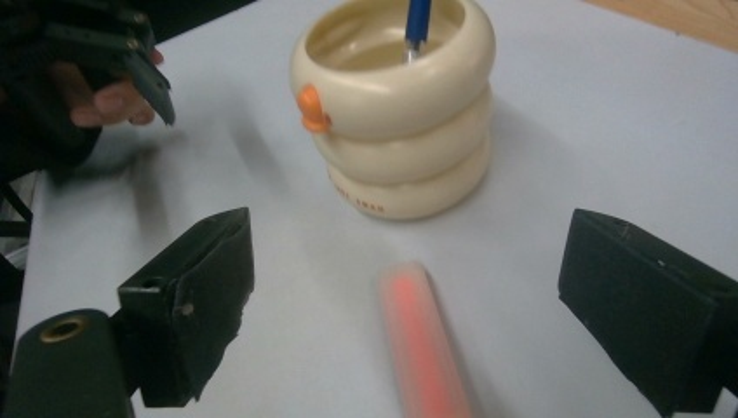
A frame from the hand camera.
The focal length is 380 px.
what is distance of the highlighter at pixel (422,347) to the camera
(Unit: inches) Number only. 6.6
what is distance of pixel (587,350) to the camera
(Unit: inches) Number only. 6.5
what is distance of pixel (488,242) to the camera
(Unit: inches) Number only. 8.2
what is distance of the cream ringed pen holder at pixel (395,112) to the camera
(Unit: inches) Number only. 6.4
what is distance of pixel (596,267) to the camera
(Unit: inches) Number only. 3.1
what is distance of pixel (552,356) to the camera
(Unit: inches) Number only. 6.6
